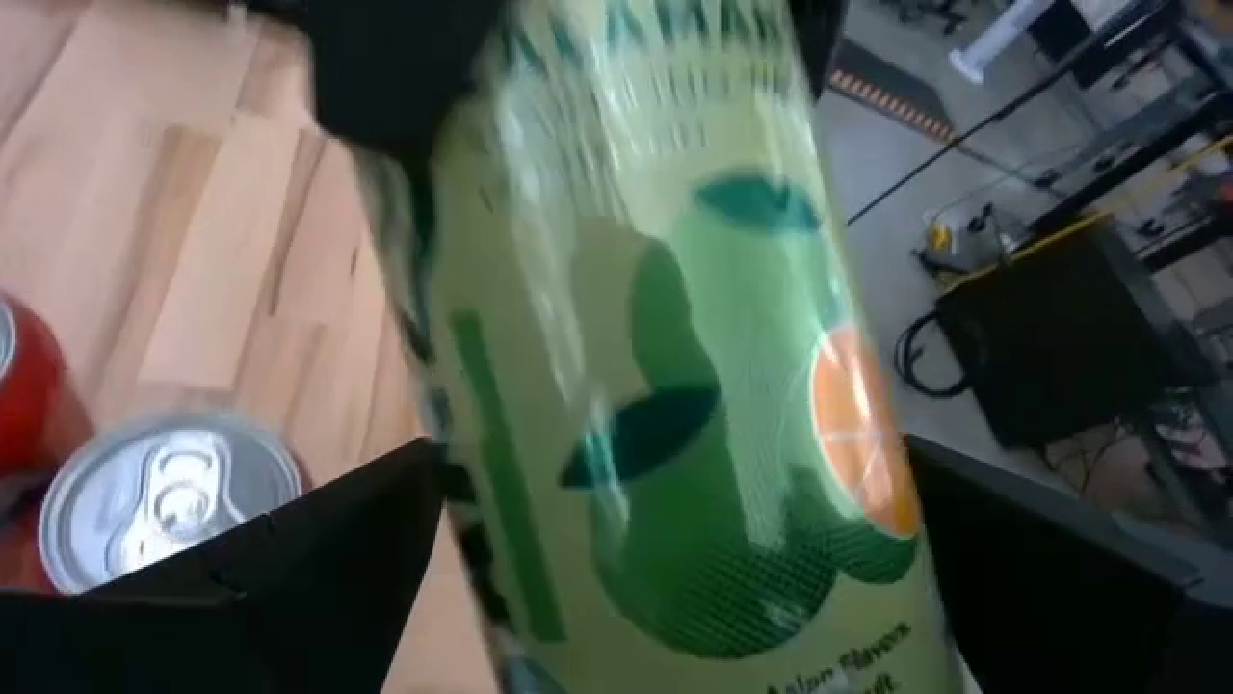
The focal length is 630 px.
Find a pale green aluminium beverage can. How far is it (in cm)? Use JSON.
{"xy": [686, 511], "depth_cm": 7.0}
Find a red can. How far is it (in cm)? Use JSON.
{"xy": [45, 417], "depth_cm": 16.8}
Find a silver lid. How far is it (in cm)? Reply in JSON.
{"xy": [168, 480], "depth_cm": 15.8}
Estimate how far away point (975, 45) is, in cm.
390.2
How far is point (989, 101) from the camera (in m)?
3.87
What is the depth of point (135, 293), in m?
0.33
